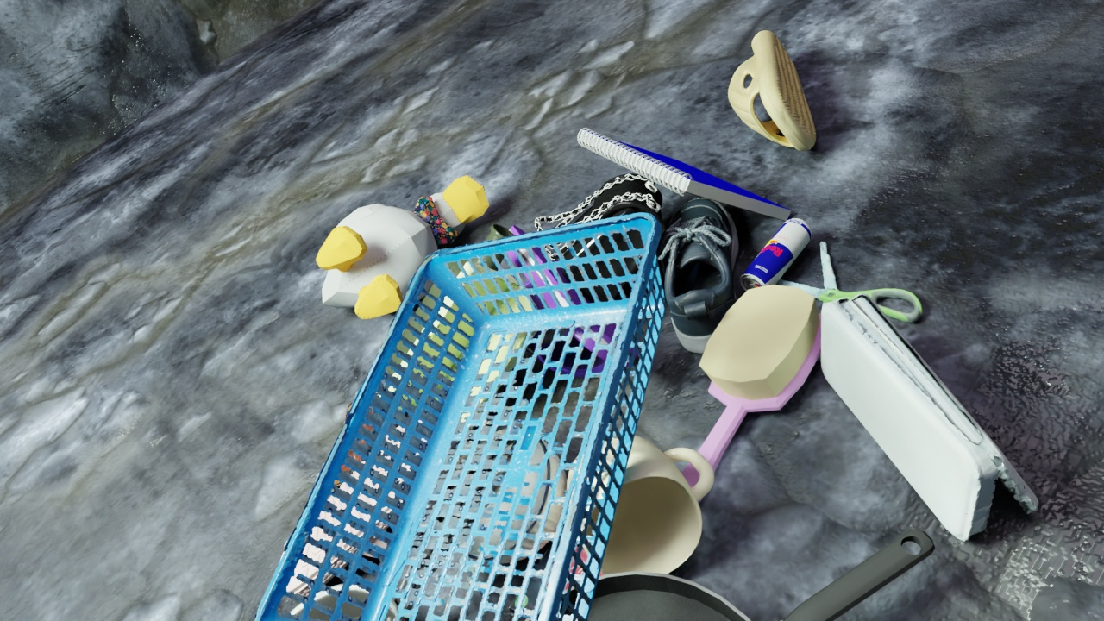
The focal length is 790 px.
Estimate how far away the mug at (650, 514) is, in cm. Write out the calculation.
Edge pixels: (677, 447), (647, 572)
True size parallel to the image plane ≈ 10.6 cm
Apparent size = √((677 - 647)² + (572 - 447)²) = 129 px
Depth = focal length × true size / apparent size = 790 × 10.6 / 129 = 64.9 cm
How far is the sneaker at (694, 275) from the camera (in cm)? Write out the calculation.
Edge pixels: (703, 198), (691, 352)
True size parallel to the image plane ≈ 16.5 cm
Apparent size = √((703 - 691)² + (352 - 198)²) = 154 px
Depth = focal length × true size / apparent size = 790 × 16.5 / 154 = 84.6 cm
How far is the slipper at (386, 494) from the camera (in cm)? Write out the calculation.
Edge pixels: (264, 598), (483, 598)
True size parallel to the image plane ≈ 21.3 cm
Apparent size = 483 - 264 = 219 px
Depth = focal length × true size / apparent size = 790 × 21.3 / 219 = 76.8 cm
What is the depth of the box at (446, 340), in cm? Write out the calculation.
Edge pixels: (367, 381), (537, 382)
True size parallel to the image plane ≈ 17.4 cm
Apparent size = √((537 - 367)² + (382 - 381)²) = 170 px
Depth = focal length × true size / apparent size = 790 × 17.4 / 170 = 80.9 cm
